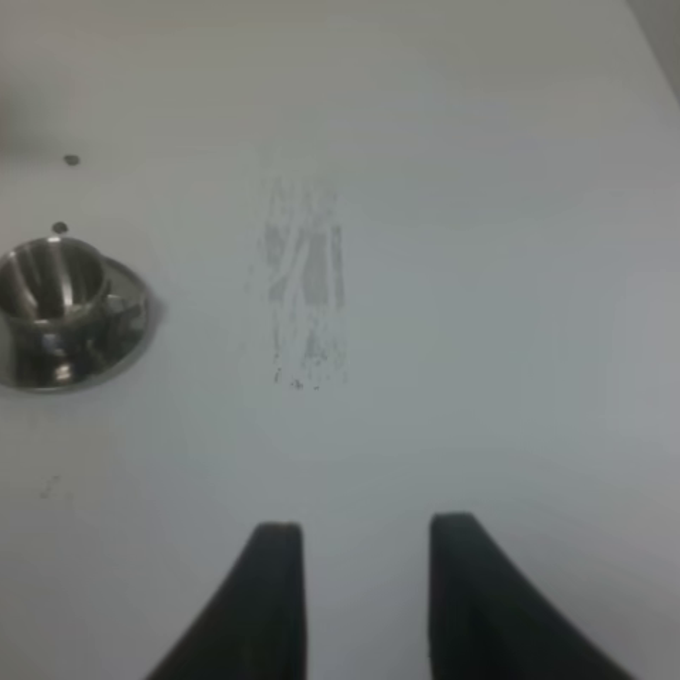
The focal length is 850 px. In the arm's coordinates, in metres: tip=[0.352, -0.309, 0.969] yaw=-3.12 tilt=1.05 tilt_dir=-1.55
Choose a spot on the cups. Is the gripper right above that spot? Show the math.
Cups: at (50, 284)
Where the gripper would land: below the picture
Gap right in the picture ≈ -0.144 m
Gap up in the picture ≈ 0.244 m
Picture right, in the arm's axes = (cos(yaw), sin(yaw)) = (cos(-3.12), sin(-3.12)) = (-1.000, -0.022)
Picture up, in the arm's axes = (-sin(yaw), cos(yaw)) = (0.022, -1.000)
Move = gap right * picture right + gap up * picture up = -0.144 * (-1.000, -0.022) + 0.244 * (0.022, -1.000) = (0.149, -0.241) m
Goal = tip + move = (0.352, -0.309) + (0.149, -0.241) = (0.501, -0.550) m
Distance to move = sqrt(0.149^2 + (-0.241)^2) = 0.283 m
Lined up (within 0.02 m)? 0.283 >= 0.02, so no
